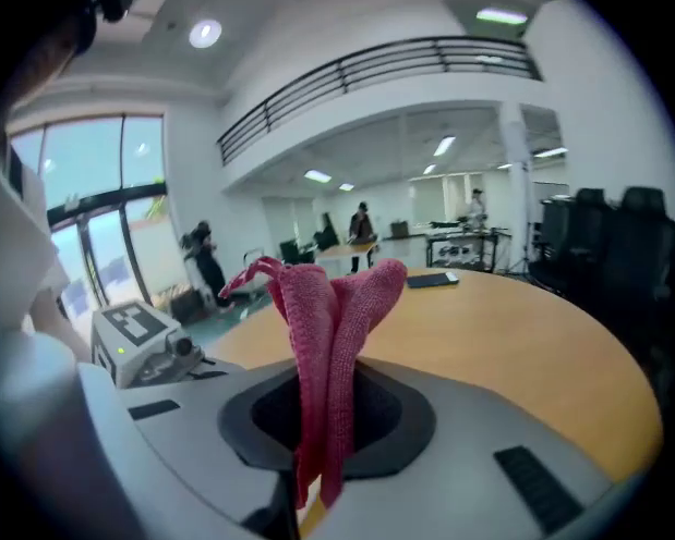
Q1. Could you tell me how far apart the spot at pixel (x=462, y=234) and the spot at pixel (x=282, y=284) really are? Write numbers in words.
A1. Two hundred sixty-nine centimetres.

Q2. Where in the image can you see the phone?
A2. (x=431, y=278)

Q3. Point to the cloth.
A3. (x=330, y=326)

Q4. Is the gap between the camera and the spot at pixel (x=262, y=302) smaller than 600 centimetres? True or false?
A4. True.

